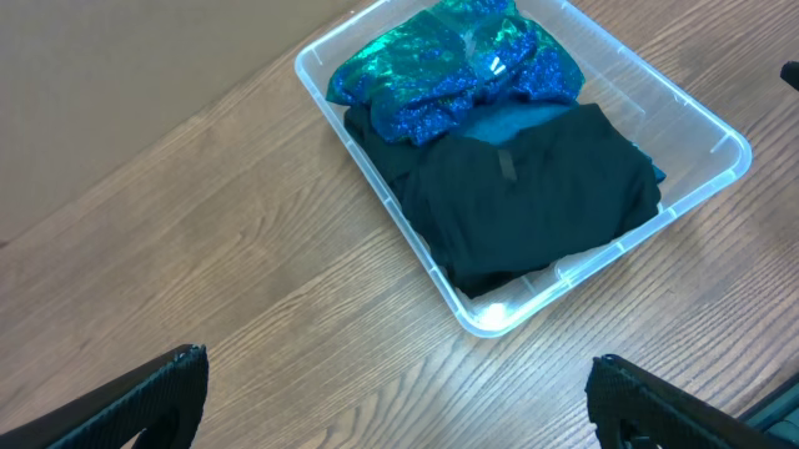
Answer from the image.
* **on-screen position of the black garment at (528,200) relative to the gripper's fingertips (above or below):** Above.
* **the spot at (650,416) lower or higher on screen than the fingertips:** Lower.
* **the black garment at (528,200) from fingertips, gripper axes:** Right by 11 cm, down by 6 cm and forward by 25 cm.
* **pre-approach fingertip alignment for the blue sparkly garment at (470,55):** Right by 7 cm and up by 5 cm.
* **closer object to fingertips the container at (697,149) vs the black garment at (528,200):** The black garment.
